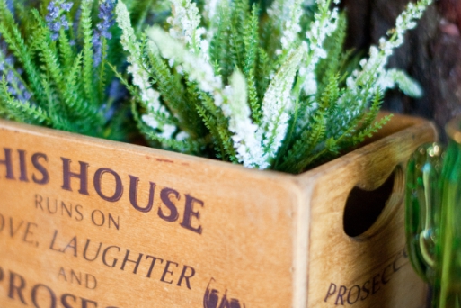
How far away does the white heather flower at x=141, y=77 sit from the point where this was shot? ~54.7 centimeters
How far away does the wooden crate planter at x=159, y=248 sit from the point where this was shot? ~54.8 centimeters
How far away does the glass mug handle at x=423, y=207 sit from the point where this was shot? ~51.9 centimeters
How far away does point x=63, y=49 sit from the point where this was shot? ~57.3 centimeters
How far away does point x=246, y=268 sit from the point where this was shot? ~52.4 centimeters
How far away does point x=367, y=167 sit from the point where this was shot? ~53.4 centimeters
